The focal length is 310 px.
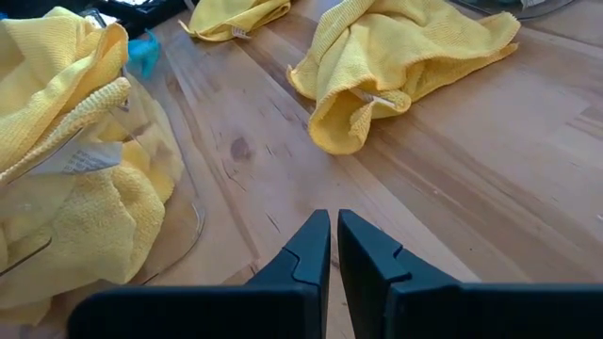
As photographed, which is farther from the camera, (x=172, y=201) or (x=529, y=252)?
(x=172, y=201)

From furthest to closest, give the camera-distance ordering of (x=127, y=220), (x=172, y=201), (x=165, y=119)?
1. (x=165, y=119)
2. (x=172, y=201)
3. (x=127, y=220)

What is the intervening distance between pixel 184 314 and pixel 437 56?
229 millimetres

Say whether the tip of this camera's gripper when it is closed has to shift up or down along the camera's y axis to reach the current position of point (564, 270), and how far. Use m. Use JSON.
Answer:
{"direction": "down", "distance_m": 0.027}

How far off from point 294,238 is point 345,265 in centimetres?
2.2

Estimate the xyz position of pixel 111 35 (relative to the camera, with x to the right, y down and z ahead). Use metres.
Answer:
(-0.127, -0.089, 0.199)

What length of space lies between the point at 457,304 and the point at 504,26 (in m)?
0.268

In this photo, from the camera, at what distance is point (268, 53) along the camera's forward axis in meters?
0.356

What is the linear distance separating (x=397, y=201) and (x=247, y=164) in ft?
0.406

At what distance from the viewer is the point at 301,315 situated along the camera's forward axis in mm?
36

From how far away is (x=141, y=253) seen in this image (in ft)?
0.677

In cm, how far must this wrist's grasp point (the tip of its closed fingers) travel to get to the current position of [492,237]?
10.0

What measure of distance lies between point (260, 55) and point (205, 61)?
0.279 feet

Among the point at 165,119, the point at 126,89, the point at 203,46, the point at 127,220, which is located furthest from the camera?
the point at 203,46

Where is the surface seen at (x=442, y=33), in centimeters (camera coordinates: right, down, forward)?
(11.0, -11.0, 24.4)

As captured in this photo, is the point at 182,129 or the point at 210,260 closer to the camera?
the point at 210,260

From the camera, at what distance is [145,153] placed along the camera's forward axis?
22.1cm

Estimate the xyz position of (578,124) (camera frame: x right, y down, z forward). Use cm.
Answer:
(16.2, -2.8, 18.0)

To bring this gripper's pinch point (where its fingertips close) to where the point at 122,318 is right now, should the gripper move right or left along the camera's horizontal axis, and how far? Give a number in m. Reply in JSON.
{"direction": "left", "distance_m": 0.032}

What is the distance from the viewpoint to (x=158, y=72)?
0.423 metres

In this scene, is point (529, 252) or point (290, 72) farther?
point (290, 72)

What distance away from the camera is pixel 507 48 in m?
0.228

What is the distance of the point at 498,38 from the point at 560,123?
3.36 inches

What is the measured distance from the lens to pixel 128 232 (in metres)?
0.183

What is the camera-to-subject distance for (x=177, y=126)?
32.1 cm

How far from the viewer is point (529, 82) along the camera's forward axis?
0.210 metres

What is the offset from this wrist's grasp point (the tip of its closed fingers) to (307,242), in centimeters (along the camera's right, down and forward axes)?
(-1.0, 0.0, -3.2)
